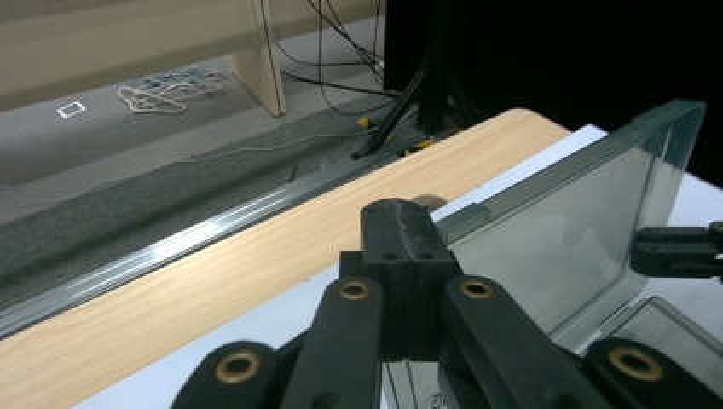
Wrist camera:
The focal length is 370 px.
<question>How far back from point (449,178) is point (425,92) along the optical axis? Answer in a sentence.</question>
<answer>In this image, point (425,92) is behind point (449,178) by roughly 0.95m.</answer>
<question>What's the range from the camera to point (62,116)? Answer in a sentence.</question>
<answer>In camera coordinates, point (62,116) has a depth of 1.67m.</answer>
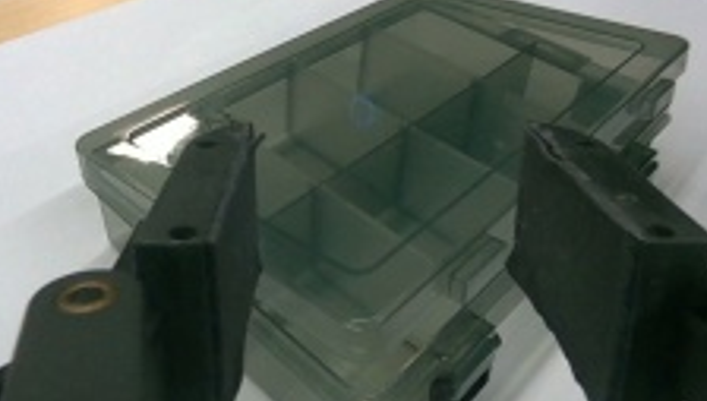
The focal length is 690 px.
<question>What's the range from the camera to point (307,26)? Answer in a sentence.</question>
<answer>In camera coordinates, point (307,26) has a depth of 0.39m.</answer>
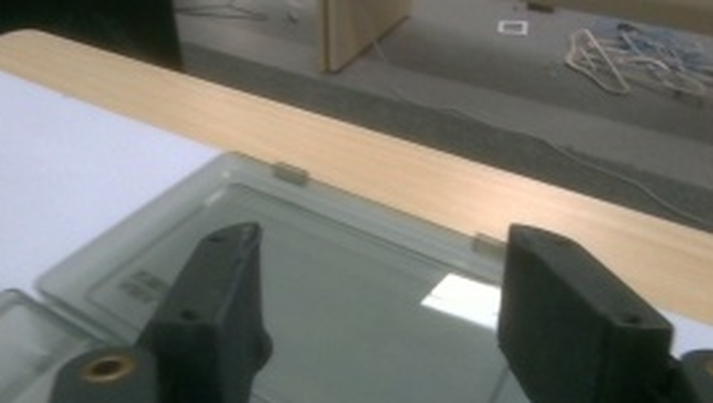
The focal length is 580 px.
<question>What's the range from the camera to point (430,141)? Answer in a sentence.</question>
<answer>In camera coordinates, point (430,141) has a depth of 1.57m.</answer>
